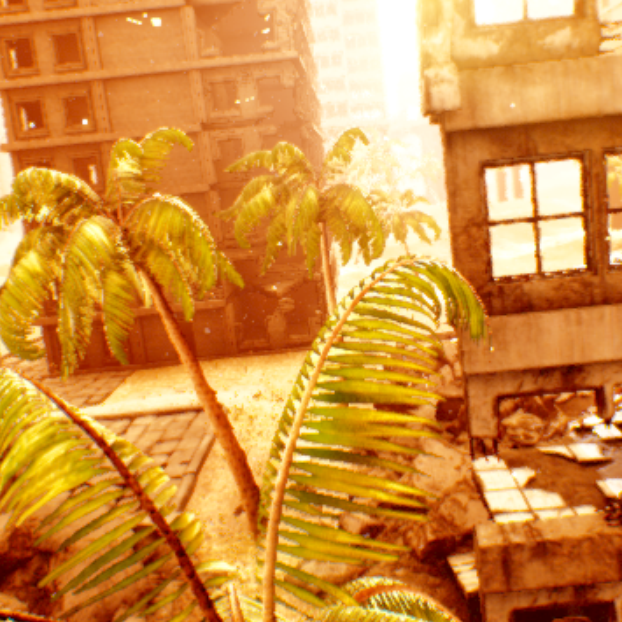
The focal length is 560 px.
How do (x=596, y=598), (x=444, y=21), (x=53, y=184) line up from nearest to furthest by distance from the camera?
1. (x=444, y=21)
2. (x=596, y=598)
3. (x=53, y=184)

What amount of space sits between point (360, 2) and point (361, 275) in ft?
134

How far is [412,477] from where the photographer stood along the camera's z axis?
14455mm

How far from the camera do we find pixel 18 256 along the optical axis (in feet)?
55.4

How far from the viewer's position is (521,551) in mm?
7586

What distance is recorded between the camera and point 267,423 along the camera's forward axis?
72.3 feet

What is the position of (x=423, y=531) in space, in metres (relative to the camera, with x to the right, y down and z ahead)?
(2.57, 4.81, 13.11)

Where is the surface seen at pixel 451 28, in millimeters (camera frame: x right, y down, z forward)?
(1607, -3235, 5934)

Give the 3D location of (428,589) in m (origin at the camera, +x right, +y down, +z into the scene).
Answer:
(2.49, 5.64, 12.28)

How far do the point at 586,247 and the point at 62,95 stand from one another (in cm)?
2920

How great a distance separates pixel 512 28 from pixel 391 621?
20.6ft

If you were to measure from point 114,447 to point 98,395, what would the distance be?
87.9 ft

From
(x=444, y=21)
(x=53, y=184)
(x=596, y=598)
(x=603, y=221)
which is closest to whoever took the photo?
(x=444, y=21)

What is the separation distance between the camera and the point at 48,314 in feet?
104

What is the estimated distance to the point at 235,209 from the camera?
2469cm

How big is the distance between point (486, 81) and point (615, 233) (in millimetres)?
65459

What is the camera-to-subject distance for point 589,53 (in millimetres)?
6060

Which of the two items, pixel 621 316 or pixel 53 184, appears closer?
pixel 621 316

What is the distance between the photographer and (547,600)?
309 inches

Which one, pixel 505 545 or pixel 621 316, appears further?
pixel 505 545

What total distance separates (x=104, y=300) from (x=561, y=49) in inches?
471

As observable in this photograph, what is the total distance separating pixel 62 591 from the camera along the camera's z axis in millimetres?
3251

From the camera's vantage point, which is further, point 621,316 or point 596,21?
point 621,316
